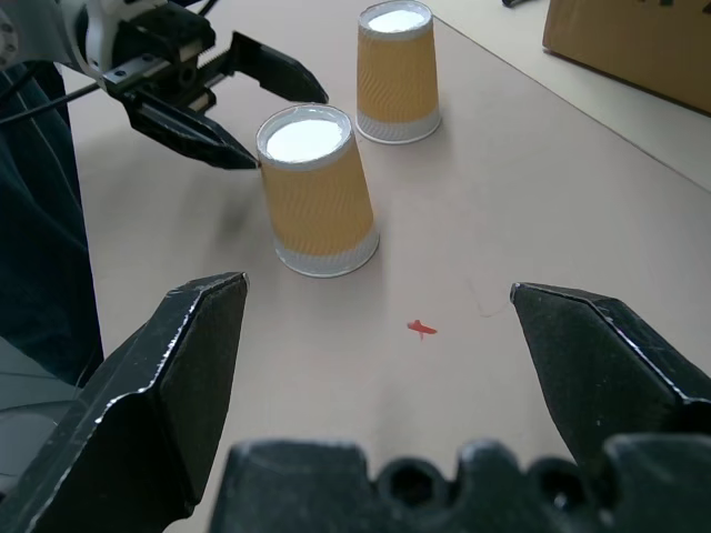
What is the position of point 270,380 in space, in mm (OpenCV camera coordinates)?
(-42, 61, 234)

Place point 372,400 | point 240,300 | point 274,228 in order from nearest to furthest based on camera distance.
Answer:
1. point 240,300
2. point 372,400
3. point 274,228

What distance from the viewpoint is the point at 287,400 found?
0.23 metres

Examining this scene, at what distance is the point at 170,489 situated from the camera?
6.6 centimetres

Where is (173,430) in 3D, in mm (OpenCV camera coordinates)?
(-25, 23, 61)

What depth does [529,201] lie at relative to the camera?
0.30 metres

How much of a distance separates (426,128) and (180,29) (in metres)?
0.19

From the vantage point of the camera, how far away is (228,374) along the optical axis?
0.09 metres

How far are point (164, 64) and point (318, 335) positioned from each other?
0.17m

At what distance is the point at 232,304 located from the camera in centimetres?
9.2

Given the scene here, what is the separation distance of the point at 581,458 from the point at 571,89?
0.38 metres

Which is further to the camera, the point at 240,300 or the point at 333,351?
the point at 333,351

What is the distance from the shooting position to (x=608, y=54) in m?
0.37

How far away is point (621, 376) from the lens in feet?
0.22

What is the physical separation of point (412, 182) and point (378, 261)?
0.08 m

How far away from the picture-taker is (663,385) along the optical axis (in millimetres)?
60

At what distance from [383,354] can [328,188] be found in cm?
9.5

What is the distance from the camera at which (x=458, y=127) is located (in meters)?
0.36

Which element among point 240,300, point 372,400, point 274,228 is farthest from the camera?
point 274,228

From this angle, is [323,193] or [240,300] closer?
[240,300]

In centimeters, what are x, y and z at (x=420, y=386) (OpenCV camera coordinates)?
(3.6, 6.3, 22.5)

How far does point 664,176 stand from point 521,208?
0.349ft

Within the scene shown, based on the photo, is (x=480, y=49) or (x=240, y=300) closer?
(x=240, y=300)
